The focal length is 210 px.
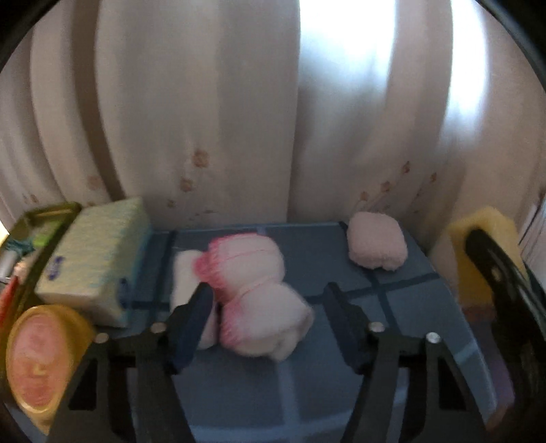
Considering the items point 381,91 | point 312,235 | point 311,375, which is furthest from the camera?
point 312,235

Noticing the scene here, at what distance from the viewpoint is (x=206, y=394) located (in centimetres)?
11.1

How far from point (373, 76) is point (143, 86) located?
21.7 cm

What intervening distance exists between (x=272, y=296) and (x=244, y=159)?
131mm

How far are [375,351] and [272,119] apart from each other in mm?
183

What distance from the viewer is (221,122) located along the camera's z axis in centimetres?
16.4

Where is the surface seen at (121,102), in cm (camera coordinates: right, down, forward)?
(-13.8, -12.2, 13.0)

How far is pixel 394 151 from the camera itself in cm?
19.8

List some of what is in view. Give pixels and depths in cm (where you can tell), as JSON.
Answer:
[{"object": "small pink folded towel", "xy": [377, 244], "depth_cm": 20.4}, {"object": "white rolled towel", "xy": [184, 276], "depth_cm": 16.4}, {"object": "tissue box", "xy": [92, 252], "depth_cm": 14.5}, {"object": "pink-and-white bundled towel", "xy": [253, 300], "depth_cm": 12.9}, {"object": "yellow folded cloth", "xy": [493, 226]}, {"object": "round yellow tin", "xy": [38, 358]}]

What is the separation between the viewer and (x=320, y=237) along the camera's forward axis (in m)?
0.248

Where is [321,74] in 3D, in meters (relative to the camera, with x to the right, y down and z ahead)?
(0.047, -0.144, 0.146)

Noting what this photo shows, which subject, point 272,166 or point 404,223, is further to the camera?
point 404,223

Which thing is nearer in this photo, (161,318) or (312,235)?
(161,318)

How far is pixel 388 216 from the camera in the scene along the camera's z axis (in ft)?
0.796

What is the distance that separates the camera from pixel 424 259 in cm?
21.3

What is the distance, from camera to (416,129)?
175mm

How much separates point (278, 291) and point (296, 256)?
0.091 m

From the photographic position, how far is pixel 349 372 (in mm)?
124
